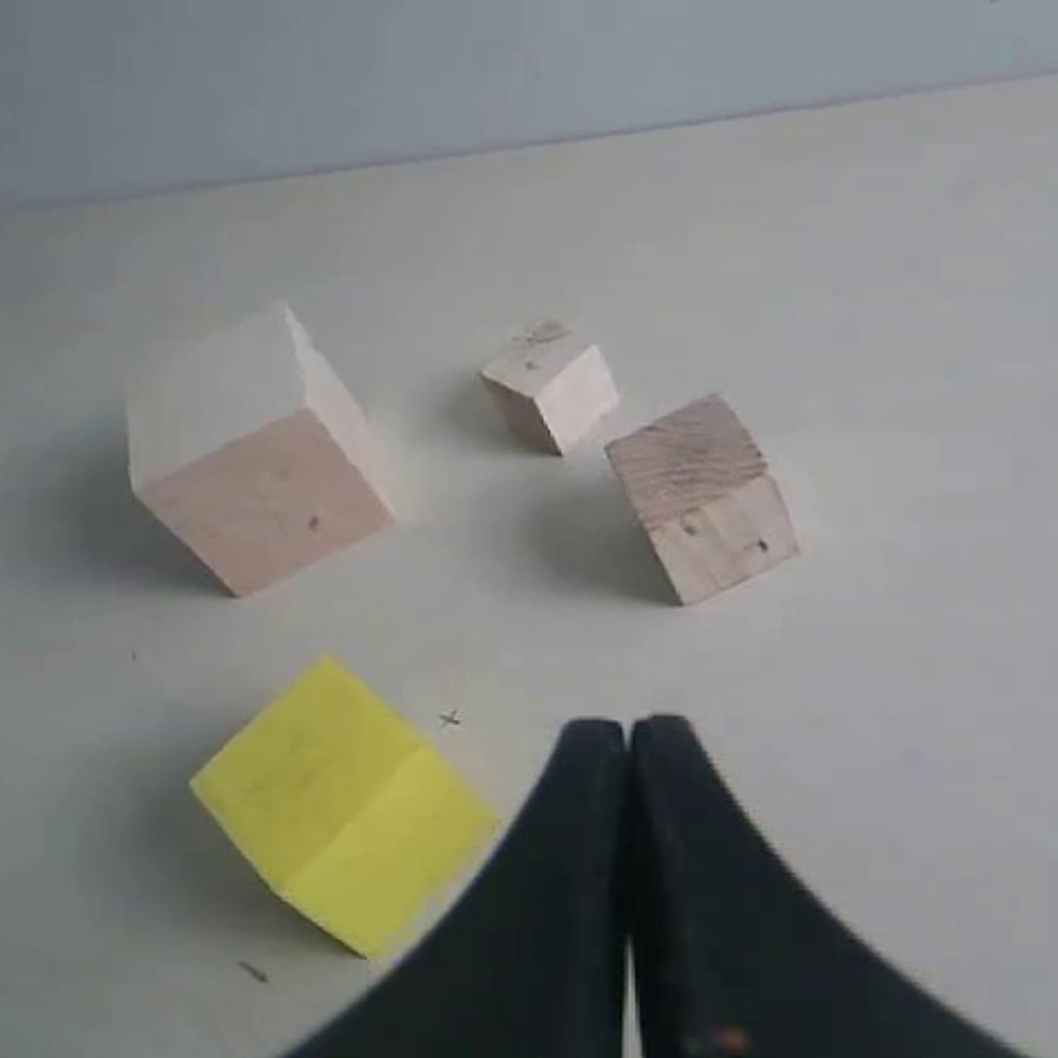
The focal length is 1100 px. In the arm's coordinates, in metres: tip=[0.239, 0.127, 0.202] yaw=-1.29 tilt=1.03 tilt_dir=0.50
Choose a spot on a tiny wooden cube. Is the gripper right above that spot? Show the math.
Tiny wooden cube: pixel (703, 493)
Where the gripper would land: below the picture
Gap right in the picture ≈ -0.031 m
Gap up in the picture ≈ 0.185 m
Picture right, in the arm's axes = (cos(yaw), sin(yaw)) = (cos(-1.29), sin(-1.29)) = (0.277, -0.961)
Picture up, in the arm's axes = (-sin(yaw), cos(yaw)) = (0.961, 0.277)
Move = gap right × picture right + gap up × picture up = -0.031 × (0.277, -0.961) + 0.185 × (0.961, 0.277) = (0.169, 0.081) m
Goal = tip + move = (0.239, 0.127) + (0.169, 0.081) = (0.408, 0.208) m
Distance to move = √(0.169² + 0.081²) = 0.187 m
Lined up (within 0.02 m)? 0.187 ≥ 0.02, so no
